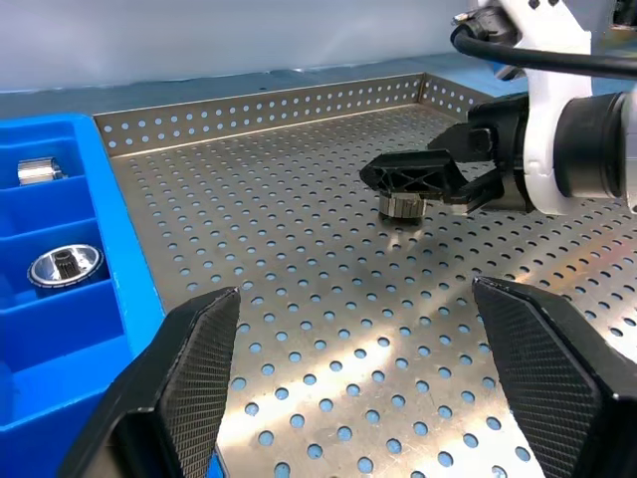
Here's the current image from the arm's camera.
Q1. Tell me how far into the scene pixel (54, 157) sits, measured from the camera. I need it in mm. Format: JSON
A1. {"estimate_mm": 283}

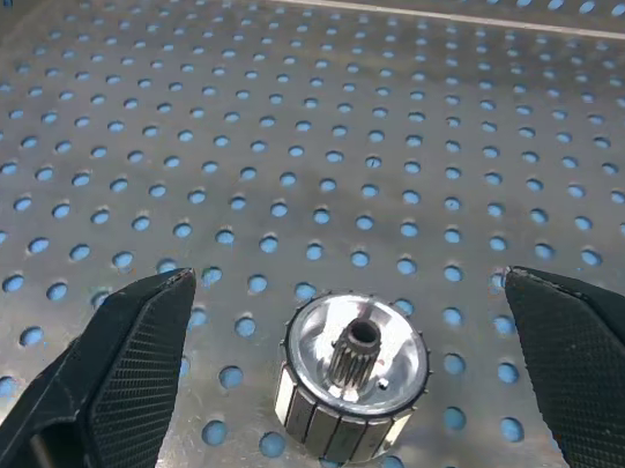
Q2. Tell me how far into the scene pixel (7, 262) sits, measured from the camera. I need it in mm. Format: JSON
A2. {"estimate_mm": 156}

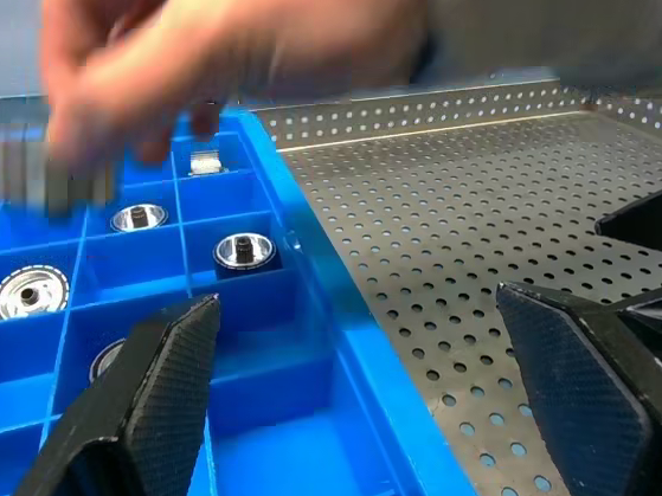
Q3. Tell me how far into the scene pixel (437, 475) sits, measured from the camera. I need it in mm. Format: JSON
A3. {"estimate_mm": 121}

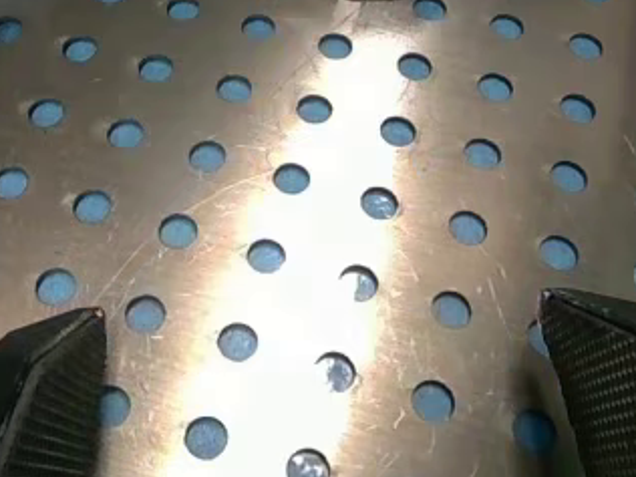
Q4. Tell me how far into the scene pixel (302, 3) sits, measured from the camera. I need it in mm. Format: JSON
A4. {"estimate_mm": 143}

